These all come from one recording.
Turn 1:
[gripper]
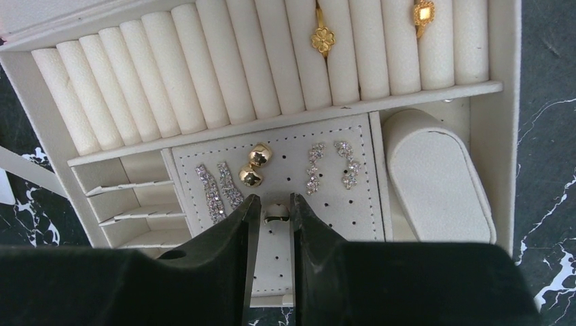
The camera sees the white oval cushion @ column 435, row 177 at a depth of 13cm.
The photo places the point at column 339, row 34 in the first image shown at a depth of 13cm.
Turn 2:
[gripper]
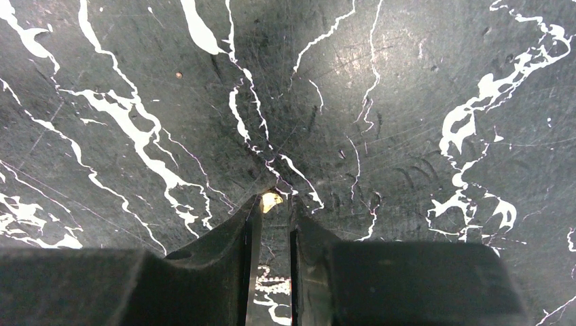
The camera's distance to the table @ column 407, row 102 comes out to 13cm.
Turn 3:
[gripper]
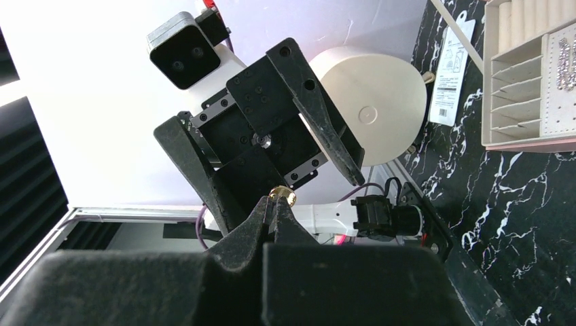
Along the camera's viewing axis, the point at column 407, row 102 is 57cm out.
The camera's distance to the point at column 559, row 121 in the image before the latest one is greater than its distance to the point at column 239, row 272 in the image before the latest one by 5cm.
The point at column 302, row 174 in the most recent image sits 24cm from the camera.
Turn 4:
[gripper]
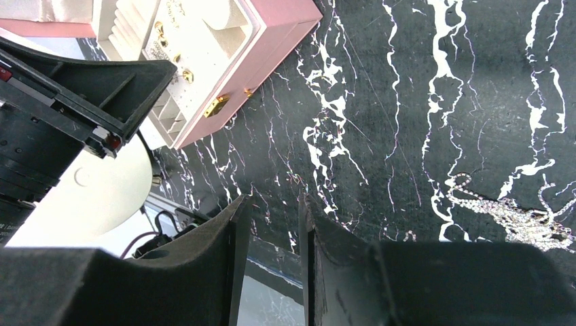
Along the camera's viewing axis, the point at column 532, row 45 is 18cm out.
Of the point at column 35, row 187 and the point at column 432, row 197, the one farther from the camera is the point at column 432, row 197.
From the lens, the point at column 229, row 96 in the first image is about 15cm away.
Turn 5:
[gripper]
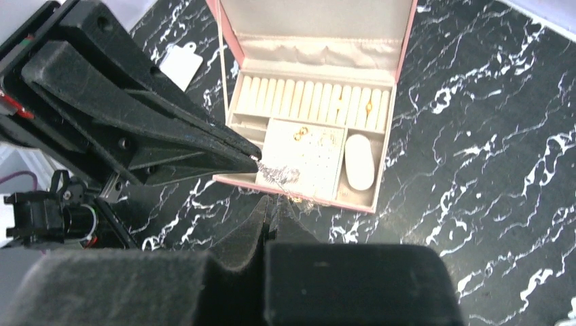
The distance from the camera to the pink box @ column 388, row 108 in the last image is 39cm.
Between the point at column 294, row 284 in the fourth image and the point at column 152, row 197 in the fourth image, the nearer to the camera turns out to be the point at column 294, row 284 in the fourth image.
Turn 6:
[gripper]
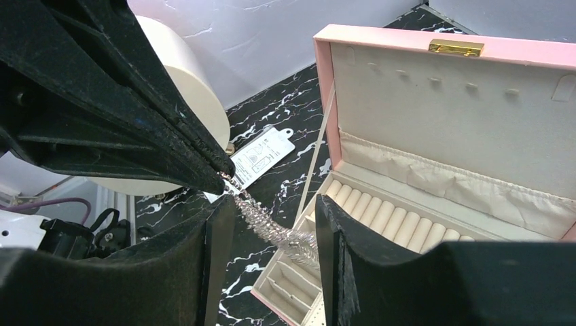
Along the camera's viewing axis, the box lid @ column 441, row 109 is 24cm out.
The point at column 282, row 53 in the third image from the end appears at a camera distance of 28cm.
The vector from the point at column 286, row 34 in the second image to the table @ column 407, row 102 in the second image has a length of 6cm.
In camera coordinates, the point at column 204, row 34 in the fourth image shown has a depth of 25cm.
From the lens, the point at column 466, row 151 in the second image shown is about 15cm away.
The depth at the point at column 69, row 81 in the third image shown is 73cm.
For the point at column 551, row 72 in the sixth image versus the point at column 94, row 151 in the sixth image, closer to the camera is the point at column 94, row 151 in the sixth image.
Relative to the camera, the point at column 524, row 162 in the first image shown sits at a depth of 20cm.
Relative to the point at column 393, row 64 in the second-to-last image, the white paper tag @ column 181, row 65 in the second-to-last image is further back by 18cm.
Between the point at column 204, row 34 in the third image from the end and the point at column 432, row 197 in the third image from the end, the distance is 25cm.
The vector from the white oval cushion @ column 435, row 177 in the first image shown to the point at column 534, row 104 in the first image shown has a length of 12cm.
